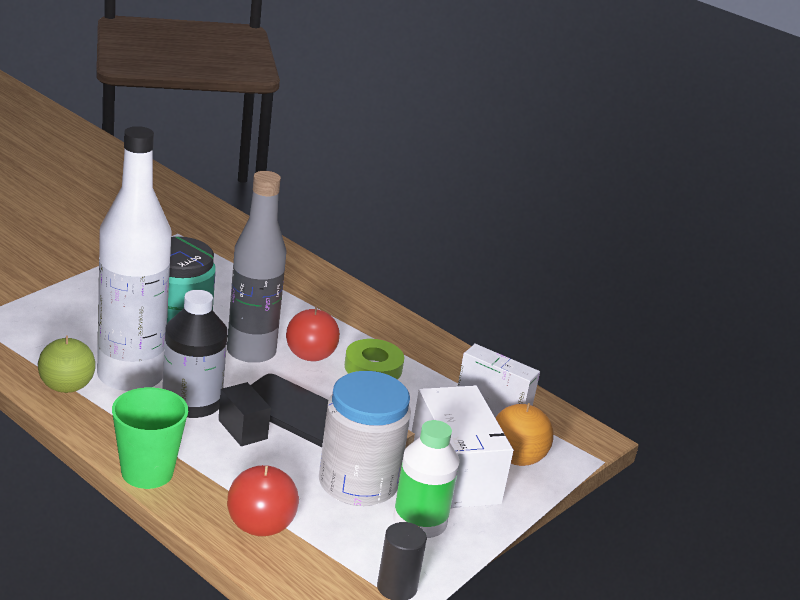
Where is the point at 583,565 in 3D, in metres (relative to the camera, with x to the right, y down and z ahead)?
(0.353, 0.511, 2.519)

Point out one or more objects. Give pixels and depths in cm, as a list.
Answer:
- bottle [196, 354]: 140.7 cm
- jar [364, 438]: 130.6 cm

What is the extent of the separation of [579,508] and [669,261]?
1.198 meters

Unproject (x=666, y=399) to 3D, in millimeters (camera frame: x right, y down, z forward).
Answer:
(622, 232, 3059)

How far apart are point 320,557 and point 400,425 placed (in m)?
0.152

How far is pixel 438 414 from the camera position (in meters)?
1.390

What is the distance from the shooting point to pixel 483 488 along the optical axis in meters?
1.372

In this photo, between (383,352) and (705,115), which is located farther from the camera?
(705,115)

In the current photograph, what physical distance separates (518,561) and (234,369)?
1131mm

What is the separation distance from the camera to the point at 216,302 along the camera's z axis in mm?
1664

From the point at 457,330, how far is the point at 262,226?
175.1 centimetres

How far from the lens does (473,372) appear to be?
1.496 meters

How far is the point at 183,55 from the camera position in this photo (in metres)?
3.265

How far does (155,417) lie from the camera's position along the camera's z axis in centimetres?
136.1

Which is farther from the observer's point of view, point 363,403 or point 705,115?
point 705,115

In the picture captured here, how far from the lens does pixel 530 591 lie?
243.6 centimetres

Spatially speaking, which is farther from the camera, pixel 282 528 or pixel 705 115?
pixel 705 115

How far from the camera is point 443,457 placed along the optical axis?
1291mm
